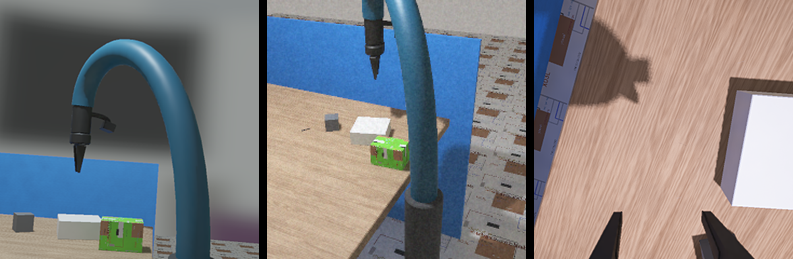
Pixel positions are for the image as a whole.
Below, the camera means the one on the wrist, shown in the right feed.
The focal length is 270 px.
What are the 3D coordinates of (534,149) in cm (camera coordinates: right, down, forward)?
(-55.2, 8.6, 111.5)

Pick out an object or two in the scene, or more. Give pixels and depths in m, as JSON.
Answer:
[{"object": "box", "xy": [785, 151], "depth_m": 0.243}]

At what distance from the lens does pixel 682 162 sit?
11.18 inches

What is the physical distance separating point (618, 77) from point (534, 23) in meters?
0.713

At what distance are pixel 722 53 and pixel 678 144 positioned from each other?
0.096 meters

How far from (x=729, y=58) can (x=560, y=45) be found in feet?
3.043

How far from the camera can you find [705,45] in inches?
10.21

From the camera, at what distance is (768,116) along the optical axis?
235mm

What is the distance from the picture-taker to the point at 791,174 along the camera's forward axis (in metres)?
0.249

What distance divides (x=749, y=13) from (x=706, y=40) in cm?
4.3

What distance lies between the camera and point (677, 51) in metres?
0.259

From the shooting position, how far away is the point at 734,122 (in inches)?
10.55

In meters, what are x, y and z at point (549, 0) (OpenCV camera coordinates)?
(-0.367, -0.410, 0.878)

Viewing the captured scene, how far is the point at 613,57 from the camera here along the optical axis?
10.08 inches

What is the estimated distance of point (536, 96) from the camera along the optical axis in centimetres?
102.9
